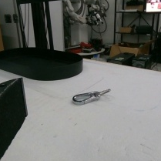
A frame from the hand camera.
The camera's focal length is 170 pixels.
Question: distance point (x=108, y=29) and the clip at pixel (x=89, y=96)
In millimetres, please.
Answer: about 3381 millimetres

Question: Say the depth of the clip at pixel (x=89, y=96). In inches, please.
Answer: about 11.3 inches

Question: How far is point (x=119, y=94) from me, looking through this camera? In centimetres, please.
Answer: about 30.3 centimetres

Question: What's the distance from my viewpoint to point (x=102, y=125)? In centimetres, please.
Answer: about 21.9 centimetres

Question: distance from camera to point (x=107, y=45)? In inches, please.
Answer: about 130.1 inches

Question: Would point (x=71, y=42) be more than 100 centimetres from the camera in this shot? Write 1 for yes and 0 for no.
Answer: 1

